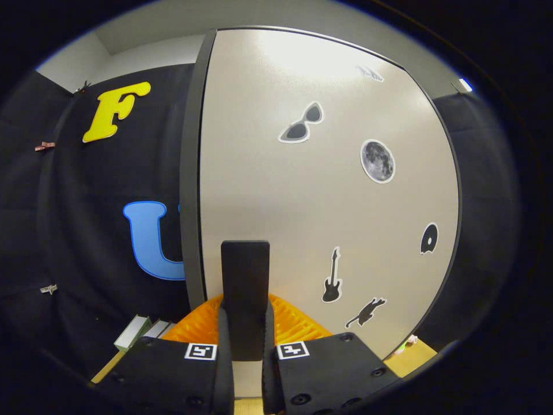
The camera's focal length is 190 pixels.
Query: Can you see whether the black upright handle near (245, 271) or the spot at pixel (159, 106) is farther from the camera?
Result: The spot at pixel (159, 106).
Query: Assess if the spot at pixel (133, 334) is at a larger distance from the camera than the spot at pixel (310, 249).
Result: Yes.
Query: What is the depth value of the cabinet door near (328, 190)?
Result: 13.8 cm.
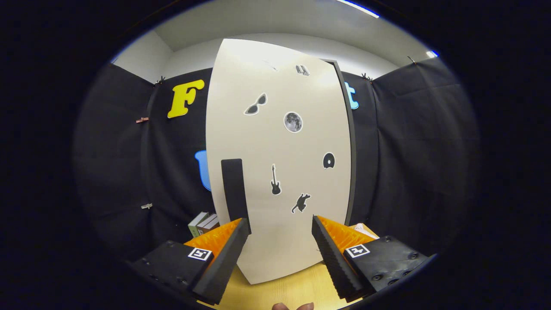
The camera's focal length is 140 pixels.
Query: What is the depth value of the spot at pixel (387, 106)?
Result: 76.6 cm.
